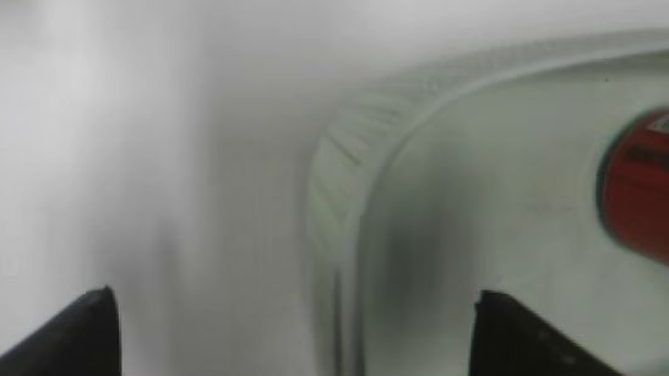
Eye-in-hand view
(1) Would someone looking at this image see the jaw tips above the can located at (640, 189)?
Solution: no
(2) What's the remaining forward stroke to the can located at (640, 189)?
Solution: 7.4 cm
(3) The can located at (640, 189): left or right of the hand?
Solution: right
